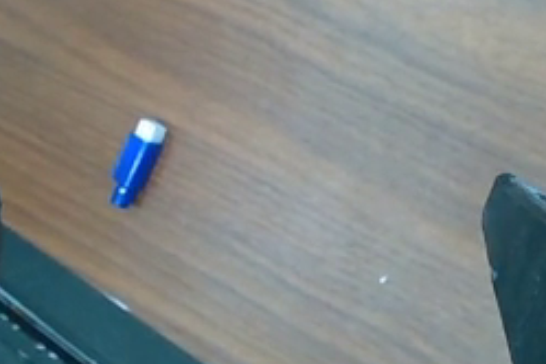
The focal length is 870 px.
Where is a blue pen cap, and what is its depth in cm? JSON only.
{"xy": [150, 134], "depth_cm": 37.9}
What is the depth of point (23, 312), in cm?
41.5
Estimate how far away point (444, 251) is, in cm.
32.5
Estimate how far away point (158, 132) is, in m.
0.382
